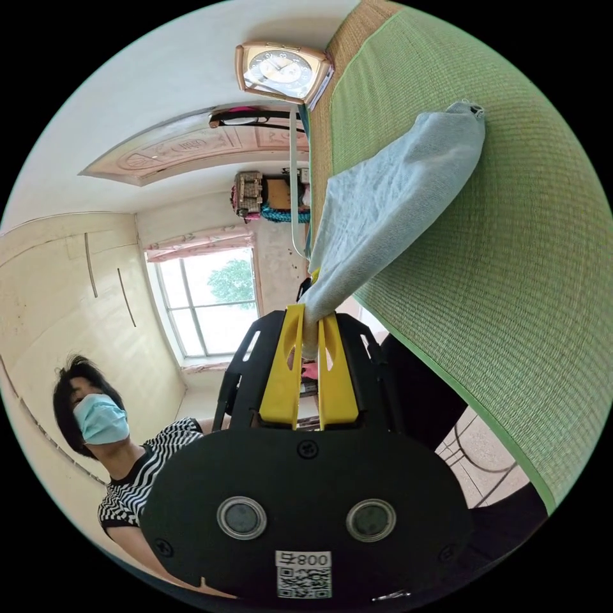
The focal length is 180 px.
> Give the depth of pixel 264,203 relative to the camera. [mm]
around 2362 mm
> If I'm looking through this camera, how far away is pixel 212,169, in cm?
around 174.2 cm
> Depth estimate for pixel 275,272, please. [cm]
around 367.1 cm
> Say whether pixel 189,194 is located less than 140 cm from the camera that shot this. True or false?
false
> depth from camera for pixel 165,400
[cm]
around 306.9 cm
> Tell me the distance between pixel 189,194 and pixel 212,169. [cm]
around 116.4 cm
